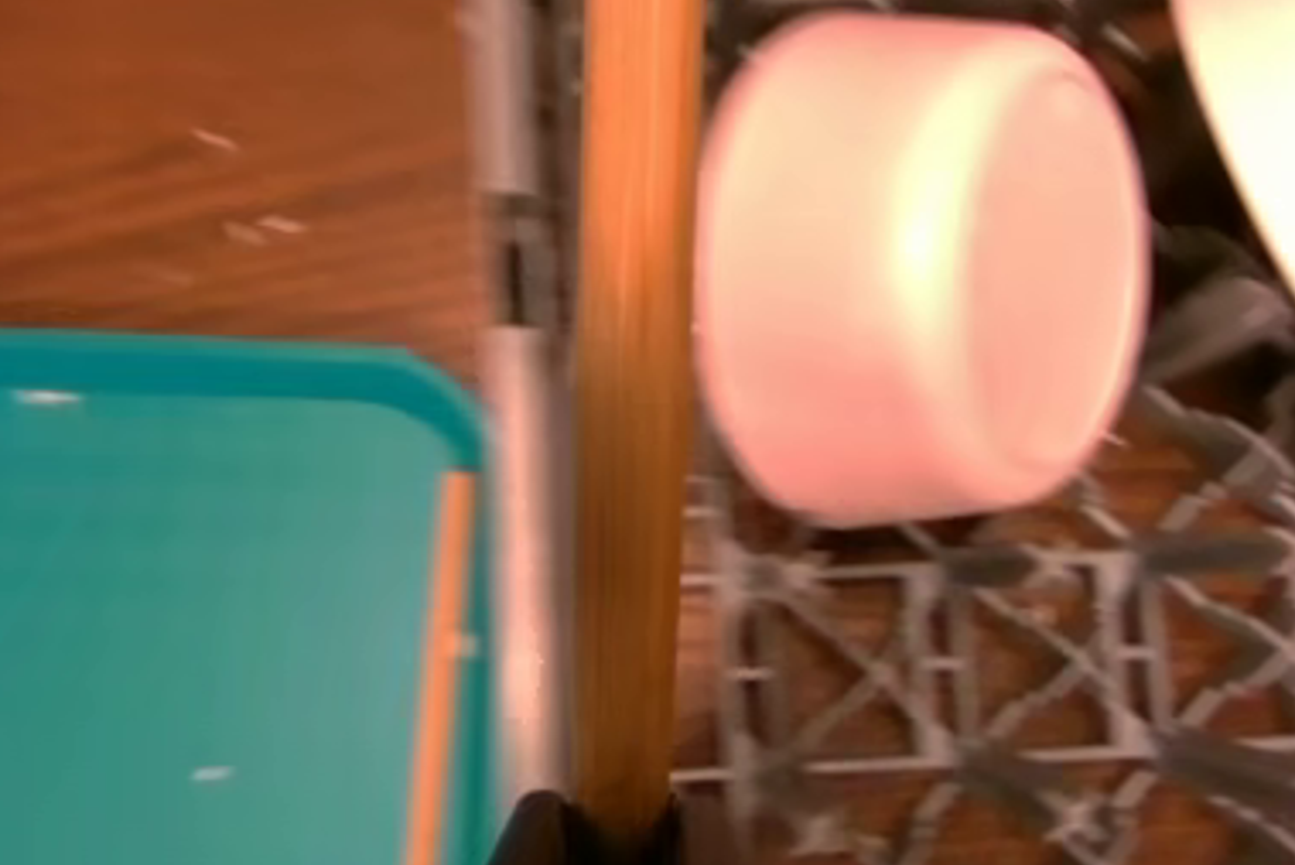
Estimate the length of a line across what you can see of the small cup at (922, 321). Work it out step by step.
Actual size ~ 10.1 cm
Edge pixels: (922, 18), (922, 517)
Size in pixels = 517 - 18 = 499 px
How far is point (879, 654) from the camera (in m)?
0.303
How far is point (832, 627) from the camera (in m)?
0.302
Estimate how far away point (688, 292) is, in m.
0.078
